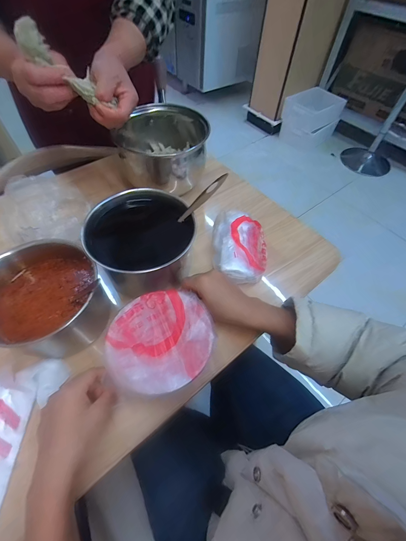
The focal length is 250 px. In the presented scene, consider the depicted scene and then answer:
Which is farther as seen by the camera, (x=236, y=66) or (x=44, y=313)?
(x=236, y=66)

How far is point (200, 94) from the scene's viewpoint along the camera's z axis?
7.721ft

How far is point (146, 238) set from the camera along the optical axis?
44.8 cm

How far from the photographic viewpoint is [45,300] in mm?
361

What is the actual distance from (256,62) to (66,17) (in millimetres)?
1955

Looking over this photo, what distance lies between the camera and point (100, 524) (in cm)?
77.0

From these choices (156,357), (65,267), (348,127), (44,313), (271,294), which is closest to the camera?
(156,357)

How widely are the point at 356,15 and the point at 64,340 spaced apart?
8.831ft

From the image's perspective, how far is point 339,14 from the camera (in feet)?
5.864

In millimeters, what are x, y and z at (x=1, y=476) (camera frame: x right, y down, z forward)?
(-241, 247, 294)

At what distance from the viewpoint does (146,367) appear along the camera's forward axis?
11.67 inches

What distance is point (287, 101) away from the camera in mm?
1859

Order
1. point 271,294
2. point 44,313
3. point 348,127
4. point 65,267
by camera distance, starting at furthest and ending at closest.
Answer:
1. point 348,127
2. point 271,294
3. point 65,267
4. point 44,313

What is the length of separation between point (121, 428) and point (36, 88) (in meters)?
0.516

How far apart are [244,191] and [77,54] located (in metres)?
0.463

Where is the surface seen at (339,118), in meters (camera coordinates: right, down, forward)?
(1.054, -1.173, 1.897)

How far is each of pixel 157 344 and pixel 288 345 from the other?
187 millimetres

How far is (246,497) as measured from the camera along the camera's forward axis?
0.738ft

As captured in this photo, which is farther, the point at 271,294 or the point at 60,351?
the point at 271,294

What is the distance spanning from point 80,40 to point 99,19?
57 millimetres

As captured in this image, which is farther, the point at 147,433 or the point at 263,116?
the point at 263,116

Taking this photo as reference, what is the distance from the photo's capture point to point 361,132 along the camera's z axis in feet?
6.131

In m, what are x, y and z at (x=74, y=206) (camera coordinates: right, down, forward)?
(-0.285, -0.143, 0.547)
